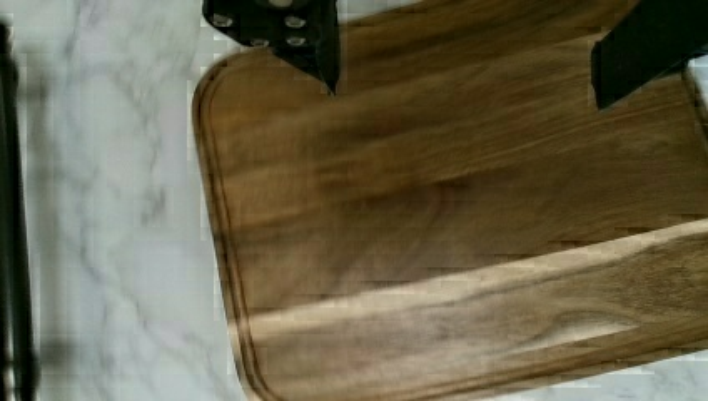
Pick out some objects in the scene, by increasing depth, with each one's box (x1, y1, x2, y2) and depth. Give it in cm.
1. black metal handle: [0, 23, 38, 401]; 32.3 cm
2. wooden cutting board: [194, 0, 708, 401]; 39.4 cm

